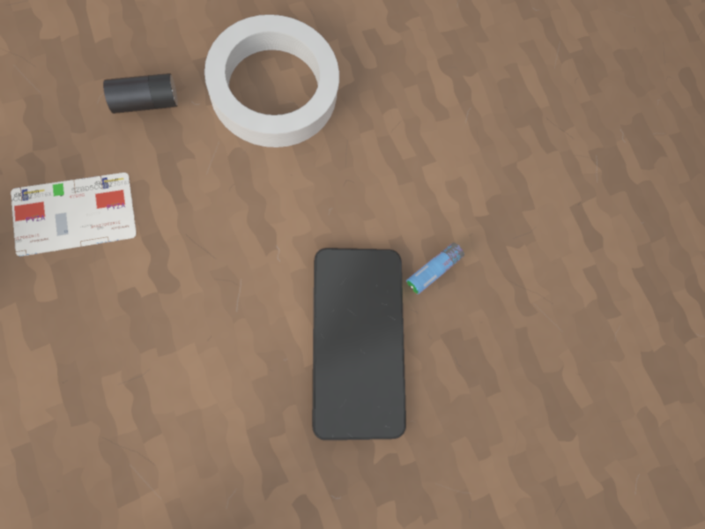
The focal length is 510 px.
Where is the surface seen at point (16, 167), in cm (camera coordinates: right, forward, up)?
(-26.0, 39.2, 7.5)

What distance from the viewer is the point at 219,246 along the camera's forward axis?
15.62 inches

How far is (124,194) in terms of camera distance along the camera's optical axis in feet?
1.301

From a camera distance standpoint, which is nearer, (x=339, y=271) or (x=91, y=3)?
(x=339, y=271)

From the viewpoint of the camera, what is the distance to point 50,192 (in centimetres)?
39.0

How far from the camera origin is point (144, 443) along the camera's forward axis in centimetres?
36.0

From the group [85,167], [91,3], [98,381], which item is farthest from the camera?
[91,3]

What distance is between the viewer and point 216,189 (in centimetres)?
40.7

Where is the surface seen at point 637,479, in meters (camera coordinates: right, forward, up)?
(0.221, 0.394, -0.167)

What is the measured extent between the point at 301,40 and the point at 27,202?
0.250m

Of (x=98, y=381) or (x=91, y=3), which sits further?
(x=91, y=3)

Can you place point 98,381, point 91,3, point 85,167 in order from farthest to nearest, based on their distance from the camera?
point 91,3 > point 85,167 > point 98,381

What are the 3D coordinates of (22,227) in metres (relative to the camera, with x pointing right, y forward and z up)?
(-0.249, 0.382, 0.028)

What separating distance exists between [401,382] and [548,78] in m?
0.309

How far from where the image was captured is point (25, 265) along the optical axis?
14.84 inches

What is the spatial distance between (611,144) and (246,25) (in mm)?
335

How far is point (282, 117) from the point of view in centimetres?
40.1

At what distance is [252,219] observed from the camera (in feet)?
1.327

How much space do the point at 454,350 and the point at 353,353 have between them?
8.1cm

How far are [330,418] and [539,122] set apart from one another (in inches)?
12.32

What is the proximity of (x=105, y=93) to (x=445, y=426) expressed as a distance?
0.363 metres

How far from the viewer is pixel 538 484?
38.4cm
